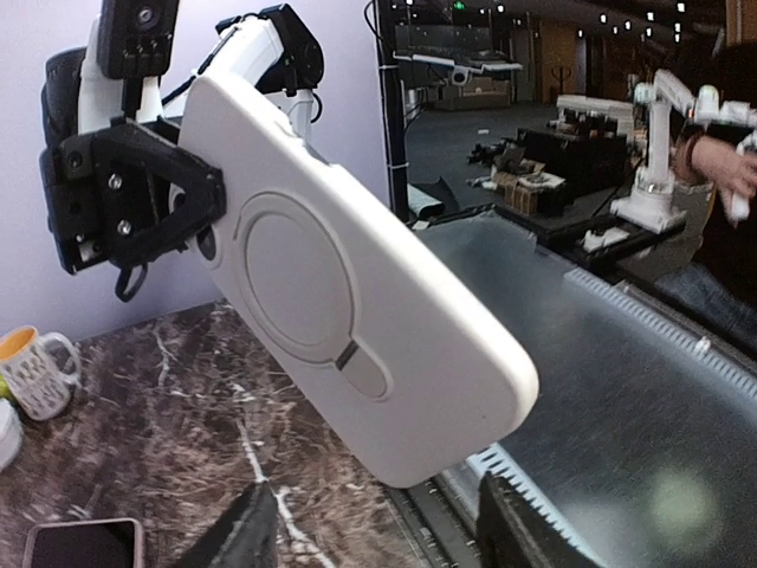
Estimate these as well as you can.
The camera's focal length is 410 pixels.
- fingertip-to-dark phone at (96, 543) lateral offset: 279 millimetres left.
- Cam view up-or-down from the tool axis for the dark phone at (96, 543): Down.
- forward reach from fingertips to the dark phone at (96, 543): 93 millimetres.
